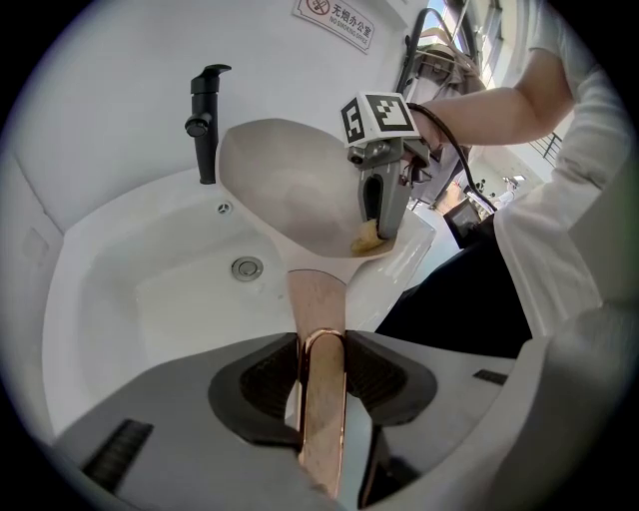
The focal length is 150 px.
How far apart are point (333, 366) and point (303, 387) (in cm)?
2.5

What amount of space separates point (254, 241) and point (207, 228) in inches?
3.98

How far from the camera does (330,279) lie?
11.9 centimetres

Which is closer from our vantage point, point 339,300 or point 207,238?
point 339,300

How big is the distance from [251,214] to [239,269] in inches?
7.42

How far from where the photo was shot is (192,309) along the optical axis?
0.664ft

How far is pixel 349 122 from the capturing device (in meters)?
0.167

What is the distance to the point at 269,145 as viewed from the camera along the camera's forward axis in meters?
0.239

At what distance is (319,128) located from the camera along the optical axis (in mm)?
360

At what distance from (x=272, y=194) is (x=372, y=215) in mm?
184

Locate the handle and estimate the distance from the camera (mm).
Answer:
(316, 296), 115 mm

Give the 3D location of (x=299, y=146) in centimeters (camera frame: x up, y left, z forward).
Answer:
(23.1, 4.6, 27.5)

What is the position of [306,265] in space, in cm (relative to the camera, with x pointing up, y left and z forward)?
(-0.9, 1.2, 12.4)

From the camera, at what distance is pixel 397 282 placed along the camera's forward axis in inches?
6.92

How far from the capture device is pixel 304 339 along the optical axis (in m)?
0.094

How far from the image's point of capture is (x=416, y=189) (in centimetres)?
67.8

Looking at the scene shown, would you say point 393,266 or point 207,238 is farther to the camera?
point 207,238

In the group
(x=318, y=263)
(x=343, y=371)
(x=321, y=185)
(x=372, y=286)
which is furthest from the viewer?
(x=321, y=185)
